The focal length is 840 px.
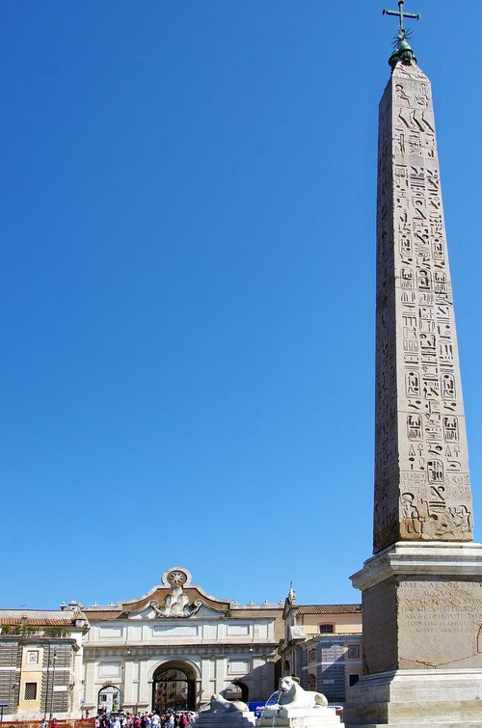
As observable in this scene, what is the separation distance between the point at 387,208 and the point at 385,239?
0.49 m

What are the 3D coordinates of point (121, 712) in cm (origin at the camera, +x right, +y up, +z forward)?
(-671, -1961, 4731)

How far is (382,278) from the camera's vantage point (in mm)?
12539

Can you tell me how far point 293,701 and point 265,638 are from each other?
43595mm

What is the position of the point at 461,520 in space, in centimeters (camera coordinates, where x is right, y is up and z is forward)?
(281, -199, 1071)

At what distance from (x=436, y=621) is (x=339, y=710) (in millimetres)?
18651

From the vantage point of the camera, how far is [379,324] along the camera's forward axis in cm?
1241

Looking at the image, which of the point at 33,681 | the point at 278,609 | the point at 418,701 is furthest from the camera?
the point at 278,609

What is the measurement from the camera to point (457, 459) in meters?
10.9

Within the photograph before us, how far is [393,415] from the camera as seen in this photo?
11156mm

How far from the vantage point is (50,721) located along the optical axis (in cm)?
3453

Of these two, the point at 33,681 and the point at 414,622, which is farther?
the point at 33,681

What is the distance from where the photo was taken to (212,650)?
53.6 metres

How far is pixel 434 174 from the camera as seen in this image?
41.6 ft

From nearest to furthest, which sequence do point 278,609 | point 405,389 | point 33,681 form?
point 405,389 < point 33,681 < point 278,609

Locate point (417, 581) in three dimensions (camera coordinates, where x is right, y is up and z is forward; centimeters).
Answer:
(215, -265, 1020)

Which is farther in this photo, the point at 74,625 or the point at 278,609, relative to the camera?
the point at 278,609

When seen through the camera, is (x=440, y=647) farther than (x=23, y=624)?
No

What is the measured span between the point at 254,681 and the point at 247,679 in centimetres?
44

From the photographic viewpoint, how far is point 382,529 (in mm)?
11219

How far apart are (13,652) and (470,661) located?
36557 millimetres

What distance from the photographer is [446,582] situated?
33.8ft

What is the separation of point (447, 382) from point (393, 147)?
3.83 metres
